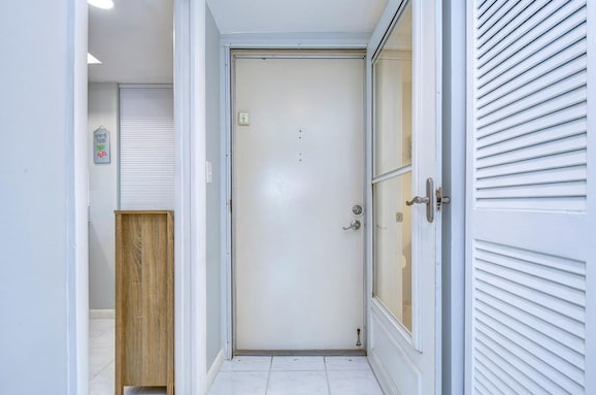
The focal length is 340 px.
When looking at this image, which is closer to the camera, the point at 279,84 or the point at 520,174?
the point at 520,174

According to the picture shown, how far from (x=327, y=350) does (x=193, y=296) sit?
3.65ft

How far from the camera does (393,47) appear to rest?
1751 mm

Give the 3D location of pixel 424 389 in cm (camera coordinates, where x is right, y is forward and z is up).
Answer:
(47, 125, -72)

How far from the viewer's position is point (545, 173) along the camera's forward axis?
0.75 m

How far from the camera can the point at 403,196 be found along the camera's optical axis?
5.19ft

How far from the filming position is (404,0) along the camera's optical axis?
1511mm

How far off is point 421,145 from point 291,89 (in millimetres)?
1412

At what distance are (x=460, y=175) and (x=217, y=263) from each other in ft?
5.27

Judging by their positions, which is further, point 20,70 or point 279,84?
point 279,84

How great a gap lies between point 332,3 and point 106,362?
270 centimetres

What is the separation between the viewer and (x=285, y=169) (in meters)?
2.42

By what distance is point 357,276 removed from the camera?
2.42m

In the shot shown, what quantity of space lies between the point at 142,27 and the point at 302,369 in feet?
8.16

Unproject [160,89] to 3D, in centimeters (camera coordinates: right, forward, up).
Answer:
(-132, 326, 104)

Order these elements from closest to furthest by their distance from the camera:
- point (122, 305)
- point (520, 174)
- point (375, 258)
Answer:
1. point (520, 174)
2. point (122, 305)
3. point (375, 258)

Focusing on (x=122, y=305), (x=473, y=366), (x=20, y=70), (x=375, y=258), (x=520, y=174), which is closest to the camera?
(x=20, y=70)

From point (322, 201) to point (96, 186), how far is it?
2229 millimetres

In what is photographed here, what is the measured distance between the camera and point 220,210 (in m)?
2.30

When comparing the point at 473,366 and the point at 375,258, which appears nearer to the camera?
the point at 473,366

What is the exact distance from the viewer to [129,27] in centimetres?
228

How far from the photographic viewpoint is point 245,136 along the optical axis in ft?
7.93

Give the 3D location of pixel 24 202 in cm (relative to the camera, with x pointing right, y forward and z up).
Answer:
(-57, 72, -1)
